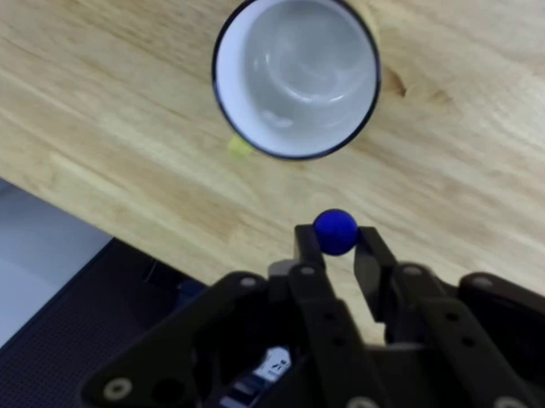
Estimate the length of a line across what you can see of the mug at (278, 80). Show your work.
True size: about 9.6 cm
Edges: (213, 80), (380, 80)
Size in pixels = 380 - 213 = 167 px
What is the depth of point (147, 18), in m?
0.331
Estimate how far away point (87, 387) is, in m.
0.082
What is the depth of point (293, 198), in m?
0.378
